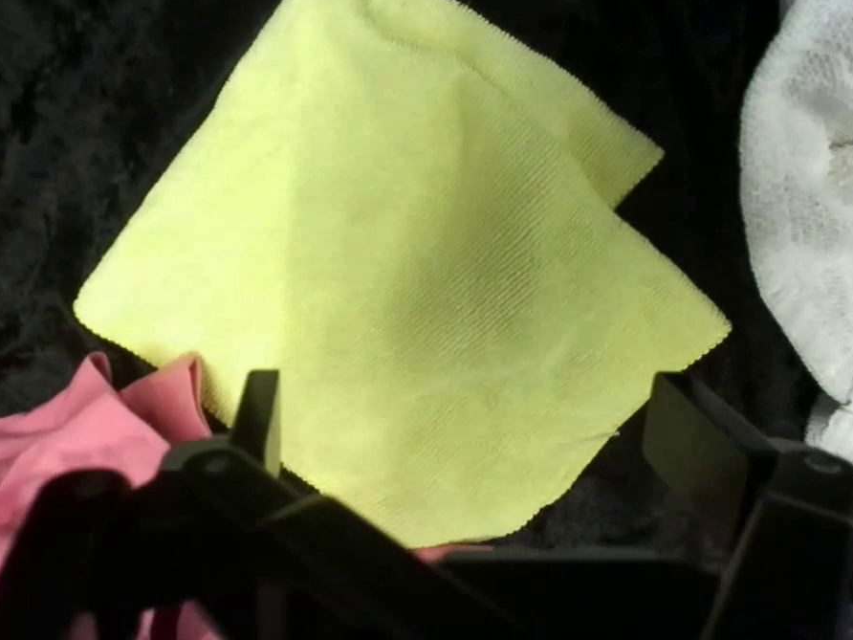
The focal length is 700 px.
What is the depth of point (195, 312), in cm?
26.5
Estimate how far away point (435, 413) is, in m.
0.255
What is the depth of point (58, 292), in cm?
28.2
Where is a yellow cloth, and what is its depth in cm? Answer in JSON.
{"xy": [409, 237], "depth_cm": 24.6}
